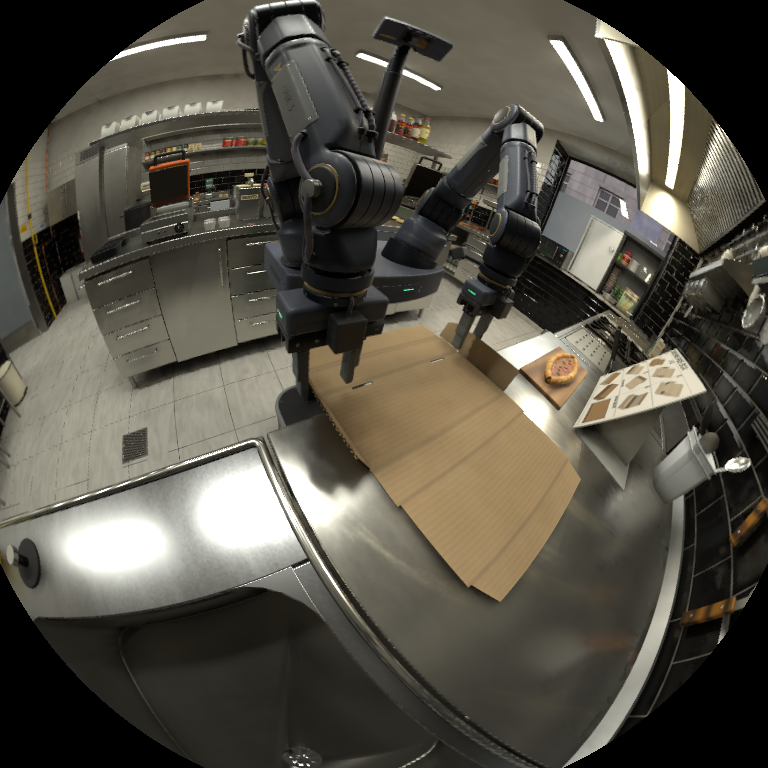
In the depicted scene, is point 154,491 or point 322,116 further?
point 154,491

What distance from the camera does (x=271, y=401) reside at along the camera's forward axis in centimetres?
140.0

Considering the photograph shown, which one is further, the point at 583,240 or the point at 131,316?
the point at 583,240

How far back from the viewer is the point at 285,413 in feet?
3.528

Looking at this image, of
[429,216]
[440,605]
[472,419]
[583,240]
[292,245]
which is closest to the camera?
[440,605]

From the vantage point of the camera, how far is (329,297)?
0.699ft

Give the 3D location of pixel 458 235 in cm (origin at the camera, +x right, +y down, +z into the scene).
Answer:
(115.7, -230.7, 339.4)

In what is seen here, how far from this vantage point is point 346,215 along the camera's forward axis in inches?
6.19

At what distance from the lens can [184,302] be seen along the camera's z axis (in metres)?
1.057

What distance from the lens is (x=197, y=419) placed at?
1177 mm

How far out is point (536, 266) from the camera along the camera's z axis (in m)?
2.839

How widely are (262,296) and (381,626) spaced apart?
1.592 meters

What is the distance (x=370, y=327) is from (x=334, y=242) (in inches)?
4.37

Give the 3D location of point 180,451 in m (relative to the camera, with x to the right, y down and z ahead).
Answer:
(-1.075, 0.356, 1.017)

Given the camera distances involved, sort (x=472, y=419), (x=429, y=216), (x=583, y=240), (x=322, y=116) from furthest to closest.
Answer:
(x=583, y=240), (x=429, y=216), (x=472, y=419), (x=322, y=116)

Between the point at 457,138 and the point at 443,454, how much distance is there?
502.7cm

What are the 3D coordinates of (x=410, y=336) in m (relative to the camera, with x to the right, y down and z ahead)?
(0.055, -0.098, 0.518)

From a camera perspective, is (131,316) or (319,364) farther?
(131,316)

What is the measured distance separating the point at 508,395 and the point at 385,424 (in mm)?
266

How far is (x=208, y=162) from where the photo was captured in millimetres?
1958

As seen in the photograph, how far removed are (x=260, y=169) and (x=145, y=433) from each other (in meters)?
3.781

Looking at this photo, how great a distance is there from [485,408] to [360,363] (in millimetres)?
222

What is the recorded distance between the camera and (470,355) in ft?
1.622
